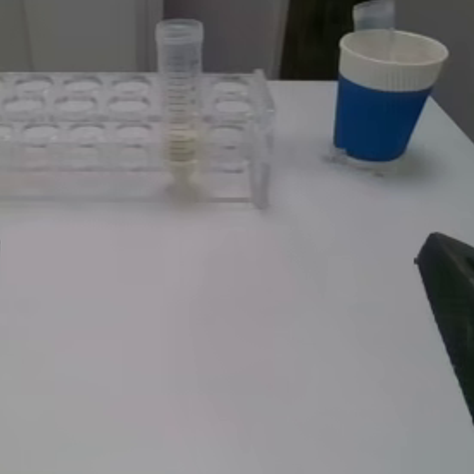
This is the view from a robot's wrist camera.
The actual length of the blue-and-white paper cup is close to 4.0 in.
The blue-and-white paper cup measures 2.5 in across.
The estimated depth of the blue-and-white paper cup from the camera is 15.7 in.
